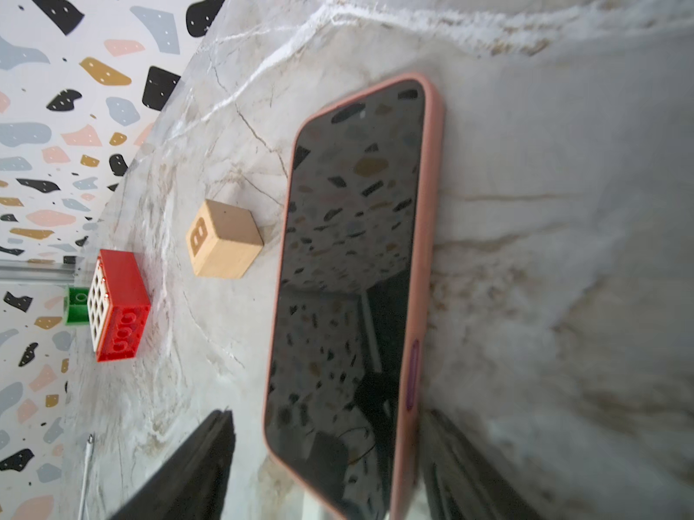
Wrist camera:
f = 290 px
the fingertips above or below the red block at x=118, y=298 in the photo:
below
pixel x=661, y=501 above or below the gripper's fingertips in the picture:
below
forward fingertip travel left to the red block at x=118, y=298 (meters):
0.161
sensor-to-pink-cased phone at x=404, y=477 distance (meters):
0.095
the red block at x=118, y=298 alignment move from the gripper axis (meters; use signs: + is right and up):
(-0.196, -0.064)
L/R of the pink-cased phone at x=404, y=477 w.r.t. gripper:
right
